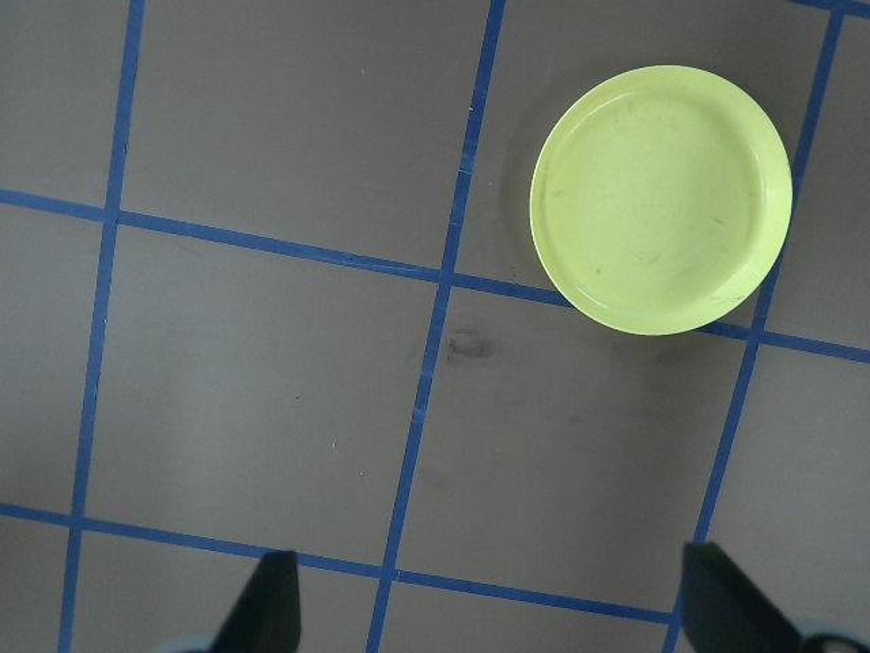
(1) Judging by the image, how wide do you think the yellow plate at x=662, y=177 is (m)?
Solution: 0.18 m
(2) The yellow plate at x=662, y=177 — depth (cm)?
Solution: 45 cm
